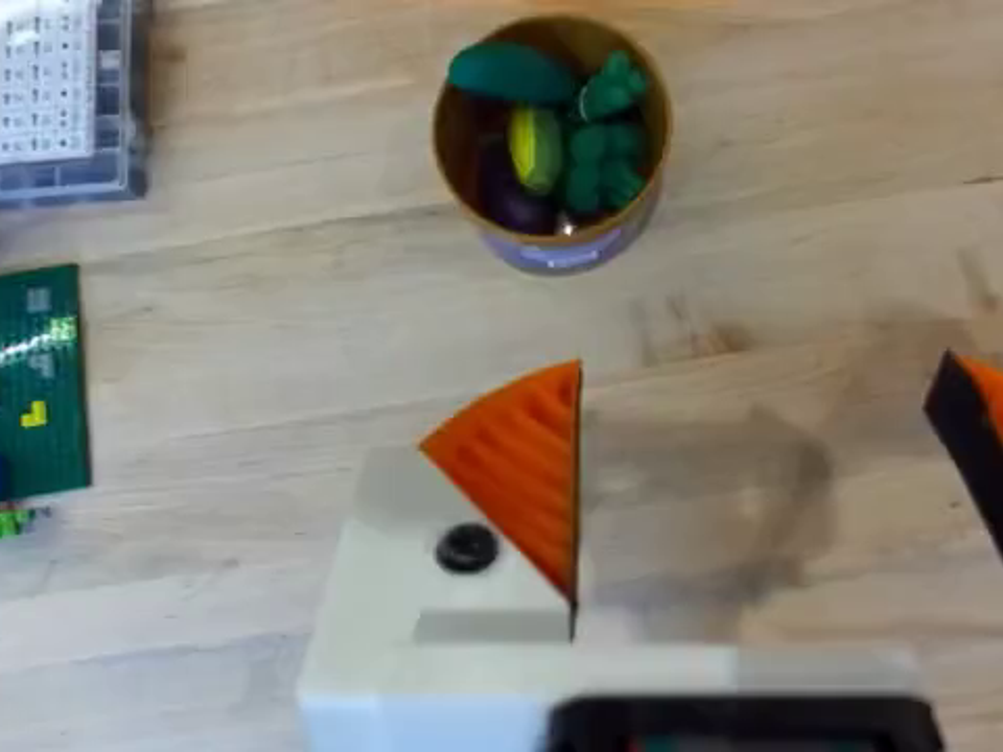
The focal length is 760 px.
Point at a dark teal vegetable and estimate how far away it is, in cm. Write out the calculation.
Position in the image: (510, 72)
Edge pixels: (508, 101), (518, 43)
Size in pixels = sqrt((518 - 508)**2 + (101 - 43)**2) = 59 px
Real size ~ 3.0 cm
Distance = focal length * real size / size in pixels = 760 * 3.0 / 59 = 38.6 cm
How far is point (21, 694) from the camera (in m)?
0.412
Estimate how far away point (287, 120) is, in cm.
48.2
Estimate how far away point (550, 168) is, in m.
0.422
